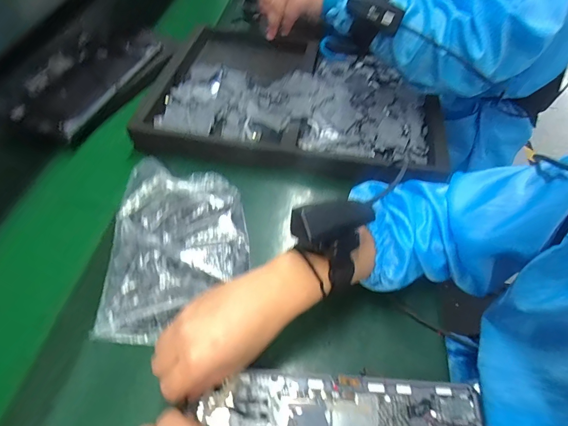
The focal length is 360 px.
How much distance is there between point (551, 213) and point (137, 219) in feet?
1.365

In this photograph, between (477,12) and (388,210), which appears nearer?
(388,210)

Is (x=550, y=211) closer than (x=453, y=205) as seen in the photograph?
Yes

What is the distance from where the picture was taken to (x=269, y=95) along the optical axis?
1.787 feet

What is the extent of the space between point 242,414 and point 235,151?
1.047 feet

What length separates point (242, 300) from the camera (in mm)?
289

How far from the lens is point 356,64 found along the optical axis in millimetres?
618

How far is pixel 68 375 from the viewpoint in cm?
35.5

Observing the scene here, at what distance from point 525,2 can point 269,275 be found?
0.451 m

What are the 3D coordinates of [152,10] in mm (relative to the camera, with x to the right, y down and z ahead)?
(-421, -654, 1201)

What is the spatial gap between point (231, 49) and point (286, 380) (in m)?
0.580

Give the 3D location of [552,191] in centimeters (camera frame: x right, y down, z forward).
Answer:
(21.1, -1.7, 26.4)

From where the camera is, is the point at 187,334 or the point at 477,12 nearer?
the point at 187,334

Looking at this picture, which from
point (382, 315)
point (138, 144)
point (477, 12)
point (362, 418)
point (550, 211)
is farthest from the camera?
point (138, 144)

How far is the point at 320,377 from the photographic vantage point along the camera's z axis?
0.325m

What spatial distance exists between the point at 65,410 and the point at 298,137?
393mm

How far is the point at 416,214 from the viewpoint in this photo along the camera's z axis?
35.3 cm

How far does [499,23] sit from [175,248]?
0.468 metres

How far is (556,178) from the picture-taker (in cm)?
26.2

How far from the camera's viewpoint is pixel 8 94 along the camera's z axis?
589mm

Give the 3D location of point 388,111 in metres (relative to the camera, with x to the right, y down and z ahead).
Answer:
(0.158, -0.153, 0.531)

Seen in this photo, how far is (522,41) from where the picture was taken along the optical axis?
0.429 metres

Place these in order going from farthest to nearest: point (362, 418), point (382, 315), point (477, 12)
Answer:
point (477, 12) → point (382, 315) → point (362, 418)
